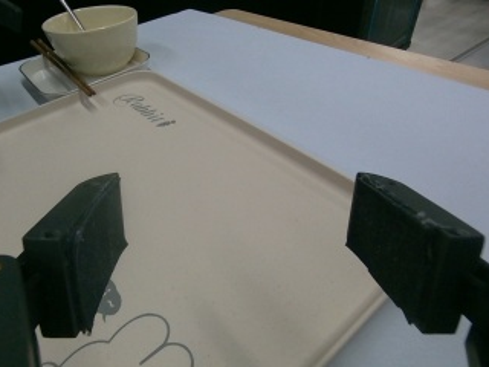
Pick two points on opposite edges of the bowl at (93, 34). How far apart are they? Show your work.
Actual size ≈ 10.5 cm
Edge pixels: (50, 44), (136, 38)
Size in the image = sqrt((136 - 50)^2 + (44 - 38)^2) = 86 px
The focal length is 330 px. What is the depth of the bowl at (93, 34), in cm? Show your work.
Distance from the camera = focal length * actual size / size in the image = 330 * 10.5 / 86 = 40.3 cm
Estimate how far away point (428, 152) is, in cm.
27.8
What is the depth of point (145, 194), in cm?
26.8
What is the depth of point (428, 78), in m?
0.373
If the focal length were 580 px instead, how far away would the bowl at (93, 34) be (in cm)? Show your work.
Distance from the camera = focal length * actual size / size in the image = 580 * 10.5 / 86 = 70.8 cm
